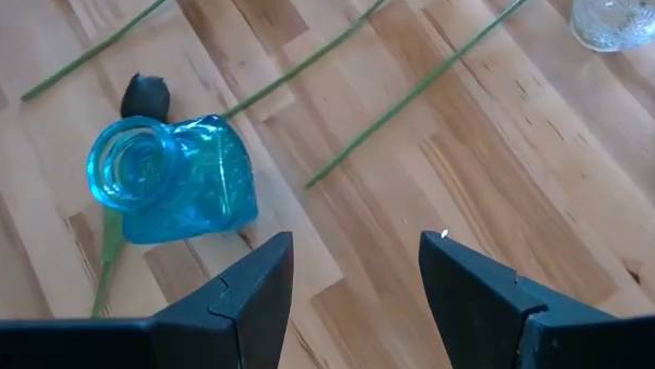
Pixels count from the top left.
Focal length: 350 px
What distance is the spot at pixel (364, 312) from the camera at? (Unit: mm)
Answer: 262 mm.
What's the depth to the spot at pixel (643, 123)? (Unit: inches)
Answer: 10.4 in.
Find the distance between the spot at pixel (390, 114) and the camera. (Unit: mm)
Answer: 287 mm.
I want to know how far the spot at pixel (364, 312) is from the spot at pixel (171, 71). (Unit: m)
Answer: 0.265 m.
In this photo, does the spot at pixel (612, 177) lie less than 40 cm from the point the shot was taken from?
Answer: Yes.
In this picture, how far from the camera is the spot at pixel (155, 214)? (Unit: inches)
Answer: 7.4 in.
